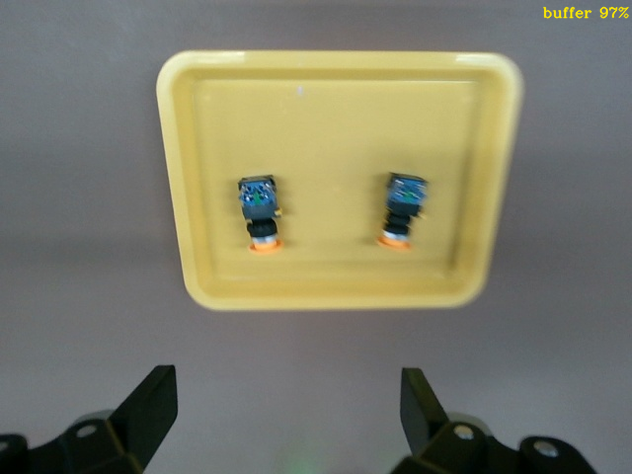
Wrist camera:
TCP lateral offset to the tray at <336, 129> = 31 millimeters to the right
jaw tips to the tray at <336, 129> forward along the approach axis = 241 millimeters
